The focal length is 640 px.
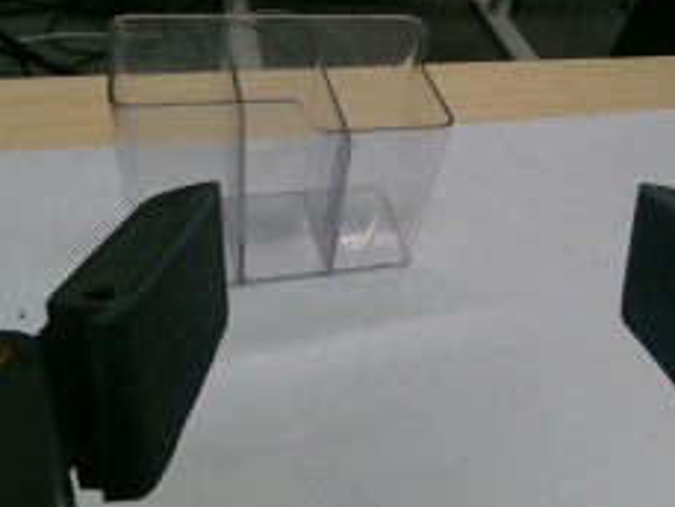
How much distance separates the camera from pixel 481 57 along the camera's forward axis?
1.600 meters

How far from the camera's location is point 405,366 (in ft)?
0.902

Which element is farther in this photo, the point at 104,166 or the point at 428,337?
the point at 104,166

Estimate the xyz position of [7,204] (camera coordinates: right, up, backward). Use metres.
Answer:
(-0.156, 0.023, -0.313)

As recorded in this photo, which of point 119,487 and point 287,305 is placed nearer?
point 119,487

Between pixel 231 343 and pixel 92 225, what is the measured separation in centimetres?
9.4

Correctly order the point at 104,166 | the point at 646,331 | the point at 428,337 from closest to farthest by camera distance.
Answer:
the point at 646,331
the point at 428,337
the point at 104,166

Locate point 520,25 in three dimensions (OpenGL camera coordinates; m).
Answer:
(0.509, 0.636, -1.717)

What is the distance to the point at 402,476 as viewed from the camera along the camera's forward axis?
24.4 cm

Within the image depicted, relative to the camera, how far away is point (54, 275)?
0.948 feet

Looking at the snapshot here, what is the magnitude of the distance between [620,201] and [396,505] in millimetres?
225

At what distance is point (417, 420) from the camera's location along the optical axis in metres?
0.259

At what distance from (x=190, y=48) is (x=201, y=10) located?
4.730 ft

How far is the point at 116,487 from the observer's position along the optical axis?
7.7cm

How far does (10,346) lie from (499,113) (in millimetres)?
414

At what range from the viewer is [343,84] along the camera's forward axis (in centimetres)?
29.4

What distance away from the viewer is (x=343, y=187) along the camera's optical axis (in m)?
0.260

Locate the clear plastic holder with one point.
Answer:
[278, 157]
